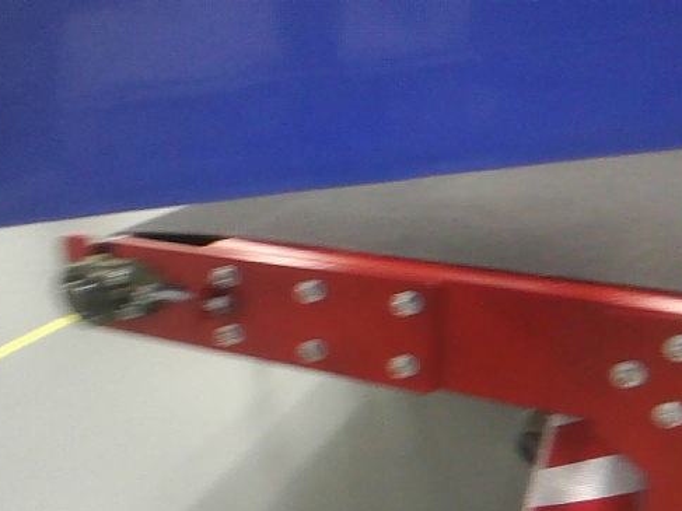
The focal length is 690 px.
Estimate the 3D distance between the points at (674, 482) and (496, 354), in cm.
15.8
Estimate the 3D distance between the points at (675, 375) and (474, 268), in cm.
16.8
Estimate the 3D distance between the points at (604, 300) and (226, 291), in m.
0.320
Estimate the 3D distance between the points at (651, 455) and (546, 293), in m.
0.142
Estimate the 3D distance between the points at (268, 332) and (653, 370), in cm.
32.1
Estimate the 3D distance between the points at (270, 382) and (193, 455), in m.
0.346
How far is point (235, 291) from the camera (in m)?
0.617
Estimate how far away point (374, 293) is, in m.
0.560
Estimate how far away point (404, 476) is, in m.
1.564
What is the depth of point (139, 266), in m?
0.646
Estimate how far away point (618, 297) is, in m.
0.493
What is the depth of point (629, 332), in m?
0.483
